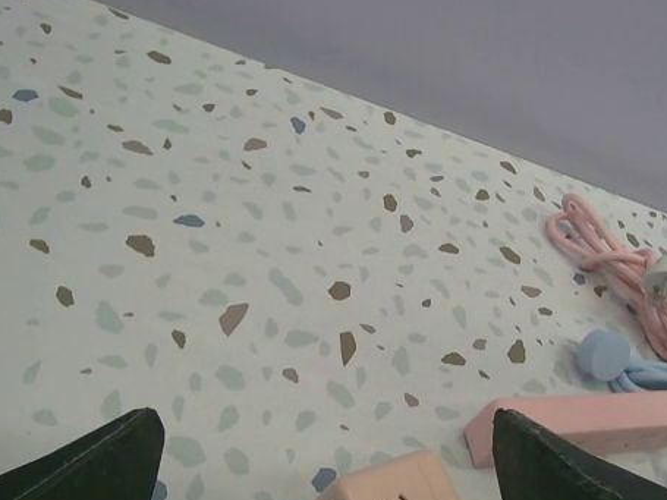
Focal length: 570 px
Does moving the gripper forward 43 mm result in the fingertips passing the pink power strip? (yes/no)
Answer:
no
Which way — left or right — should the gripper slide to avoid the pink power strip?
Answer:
left
